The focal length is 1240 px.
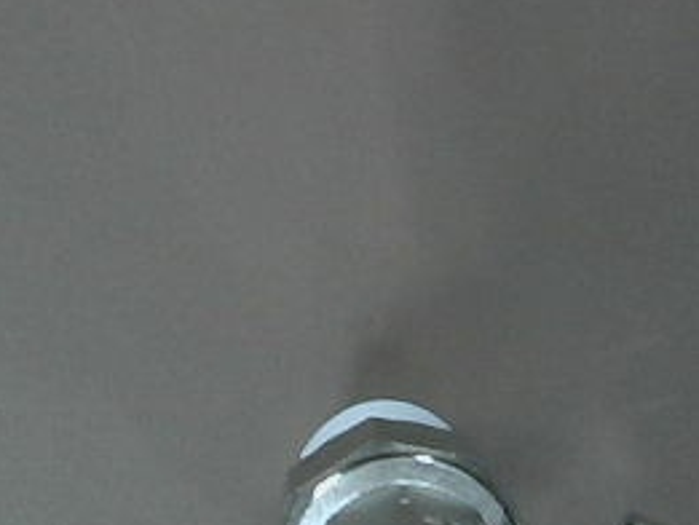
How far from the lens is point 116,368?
232 millimetres

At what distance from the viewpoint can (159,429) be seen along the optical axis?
23.5 centimetres

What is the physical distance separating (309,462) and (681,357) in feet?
0.237

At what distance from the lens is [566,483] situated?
0.795 feet

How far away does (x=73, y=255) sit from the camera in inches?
8.91

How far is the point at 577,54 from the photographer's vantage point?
223mm

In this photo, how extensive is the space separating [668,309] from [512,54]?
5.6 centimetres

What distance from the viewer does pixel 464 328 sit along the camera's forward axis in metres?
0.234

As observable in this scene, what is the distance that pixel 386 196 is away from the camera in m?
0.227

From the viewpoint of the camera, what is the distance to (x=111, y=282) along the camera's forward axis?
0.748 feet

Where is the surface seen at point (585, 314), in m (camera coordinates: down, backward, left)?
(0.009, -0.235, -0.044)

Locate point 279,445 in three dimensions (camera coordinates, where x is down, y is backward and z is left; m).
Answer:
(0.034, -0.237, 0.013)

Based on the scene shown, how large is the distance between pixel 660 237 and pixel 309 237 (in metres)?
0.064

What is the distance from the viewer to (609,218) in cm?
23.1

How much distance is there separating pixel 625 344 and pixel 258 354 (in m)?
0.068

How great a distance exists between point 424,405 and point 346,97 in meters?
0.060

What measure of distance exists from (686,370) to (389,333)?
0.056 m

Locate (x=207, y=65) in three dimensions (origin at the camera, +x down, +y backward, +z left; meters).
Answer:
(-0.035, -0.220, 0.025)
